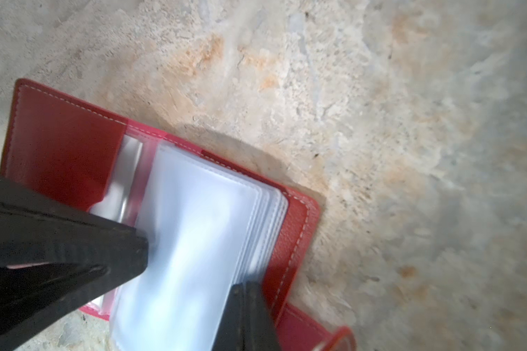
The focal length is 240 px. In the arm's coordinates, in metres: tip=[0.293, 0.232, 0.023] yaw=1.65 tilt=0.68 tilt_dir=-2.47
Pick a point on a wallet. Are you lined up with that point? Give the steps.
Wallet: at (131, 148)
Going straight down, the gripper lands at: (252, 287)
Offset right in the picture ≈ -0.063 m
Offset up in the picture ≈ 0.059 m
Picture right, in the arm's axes = (cos(yaw), sin(yaw)) = (cos(1.65), sin(1.65)) = (-0.079, 0.997)
Picture up, in the arm's axes = (-sin(yaw), cos(yaw)) = (-0.997, -0.079)
Move = offset right × picture right + offset up × picture up = -0.063 × (-0.079, 0.997) + 0.059 × (-0.997, -0.079) = (-0.054, -0.067) m
Goal = tip + move = (0.293, 0.232) + (-0.054, -0.067) = (0.239, 0.165) m
Length of the move = √((-0.054)² + (-0.067)²) = 0.086 m
Lined up (within 0.02 m)? 0.086 ≥ 0.02, so no
